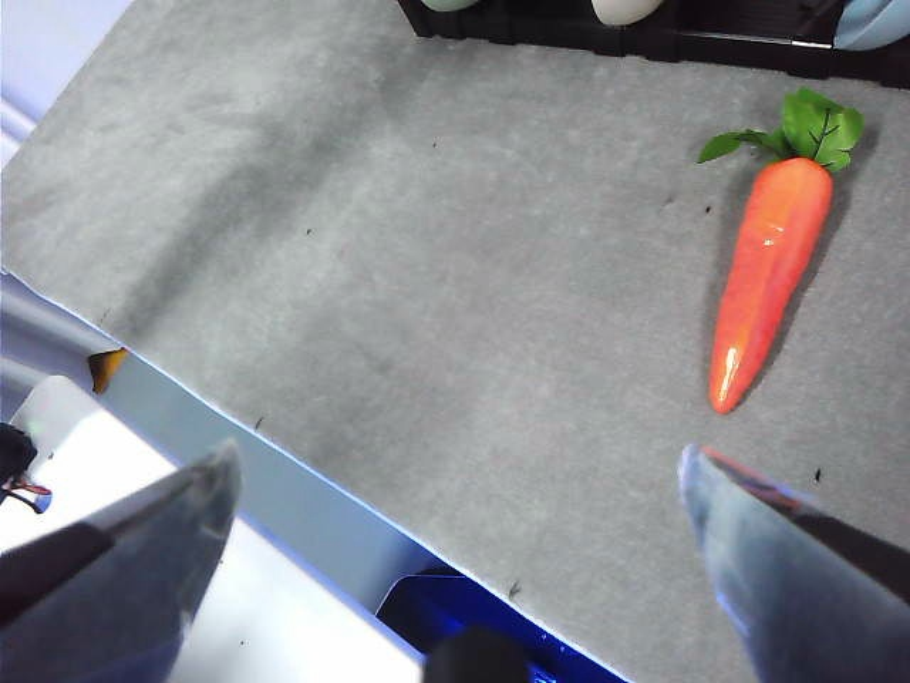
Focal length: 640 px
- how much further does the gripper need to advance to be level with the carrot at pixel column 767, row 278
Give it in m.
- 0.202 metres
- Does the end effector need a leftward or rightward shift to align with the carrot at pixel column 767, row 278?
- Right
